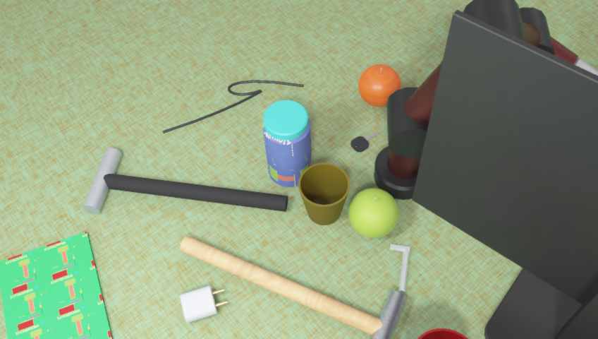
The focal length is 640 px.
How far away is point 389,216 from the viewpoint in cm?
91.4

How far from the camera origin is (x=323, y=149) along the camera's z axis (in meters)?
1.05

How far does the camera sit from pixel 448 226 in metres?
0.97

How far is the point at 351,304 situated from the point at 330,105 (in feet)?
1.19

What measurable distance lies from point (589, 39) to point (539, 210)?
58.9 centimetres

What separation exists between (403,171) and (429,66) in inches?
10.86

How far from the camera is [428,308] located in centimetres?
89.6

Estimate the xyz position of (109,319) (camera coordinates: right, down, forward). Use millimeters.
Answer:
(-269, 213, 904)

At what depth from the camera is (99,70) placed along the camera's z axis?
3.830ft

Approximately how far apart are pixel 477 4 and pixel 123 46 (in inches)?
27.76

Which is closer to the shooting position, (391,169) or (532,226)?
(532,226)

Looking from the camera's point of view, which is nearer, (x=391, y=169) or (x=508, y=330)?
(x=508, y=330)

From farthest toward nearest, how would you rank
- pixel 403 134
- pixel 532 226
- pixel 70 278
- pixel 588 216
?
1. pixel 70 278
2. pixel 403 134
3. pixel 532 226
4. pixel 588 216

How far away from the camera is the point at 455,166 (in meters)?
0.77

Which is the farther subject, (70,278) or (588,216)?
(70,278)

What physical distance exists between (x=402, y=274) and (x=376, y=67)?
0.35 metres

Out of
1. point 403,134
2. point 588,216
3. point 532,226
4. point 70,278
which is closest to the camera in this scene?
point 588,216

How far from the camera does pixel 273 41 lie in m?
1.19

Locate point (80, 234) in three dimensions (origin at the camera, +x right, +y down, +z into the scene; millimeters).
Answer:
(-333, 98, 969)

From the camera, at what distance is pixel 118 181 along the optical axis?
39.50 inches

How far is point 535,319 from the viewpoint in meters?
0.87

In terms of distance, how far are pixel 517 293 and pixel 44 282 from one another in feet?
2.23

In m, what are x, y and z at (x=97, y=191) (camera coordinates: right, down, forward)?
(-0.314, 0.034, 0.993)
